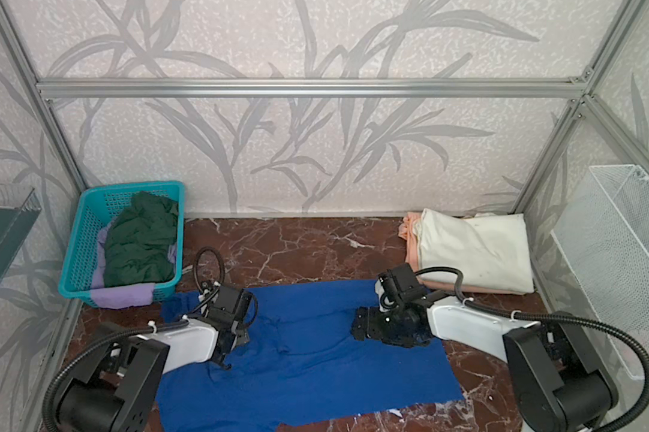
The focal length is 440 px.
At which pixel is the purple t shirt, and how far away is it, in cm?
(117, 297), 94.3 cm
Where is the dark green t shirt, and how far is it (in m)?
(140, 241), 1.087 m
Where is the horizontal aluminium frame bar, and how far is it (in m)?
(539, 88), 0.966 m
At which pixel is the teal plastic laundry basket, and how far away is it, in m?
(95, 205), 1.177 m
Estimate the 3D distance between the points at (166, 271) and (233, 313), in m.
0.33
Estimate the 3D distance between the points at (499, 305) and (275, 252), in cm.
56.6
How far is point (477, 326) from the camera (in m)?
0.61
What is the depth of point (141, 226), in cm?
112.2
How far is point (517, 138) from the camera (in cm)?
110.5
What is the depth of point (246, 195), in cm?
123.4
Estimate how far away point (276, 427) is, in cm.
87.5
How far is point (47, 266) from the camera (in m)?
1.04
